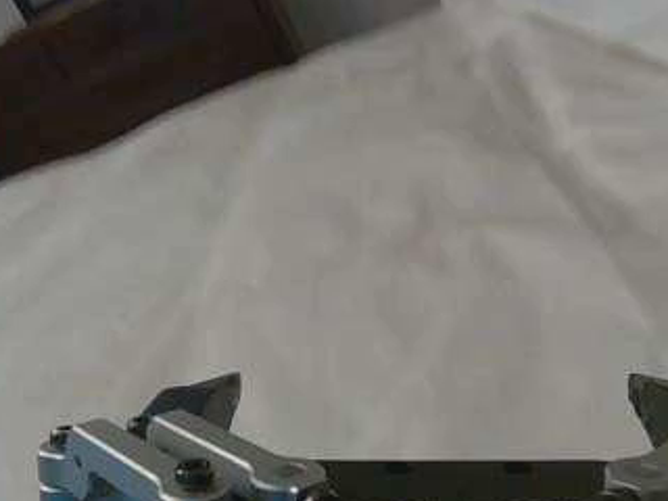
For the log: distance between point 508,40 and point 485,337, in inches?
about 21 in
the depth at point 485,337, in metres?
about 0.41 m
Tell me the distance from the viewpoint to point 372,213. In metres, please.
about 0.59 m
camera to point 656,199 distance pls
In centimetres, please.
about 45 cm
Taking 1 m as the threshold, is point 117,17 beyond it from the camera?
yes
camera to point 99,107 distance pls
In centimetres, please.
about 292 cm
